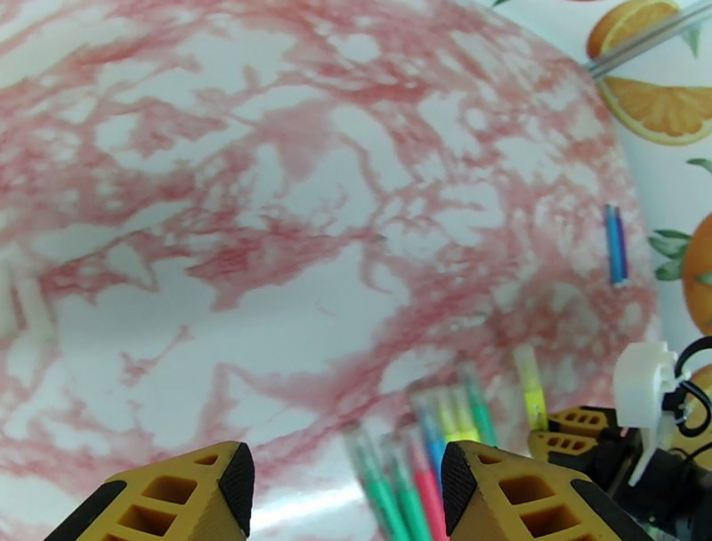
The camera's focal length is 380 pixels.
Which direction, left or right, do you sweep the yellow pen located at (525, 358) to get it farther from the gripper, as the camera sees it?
right
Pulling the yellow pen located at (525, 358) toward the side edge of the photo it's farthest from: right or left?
left
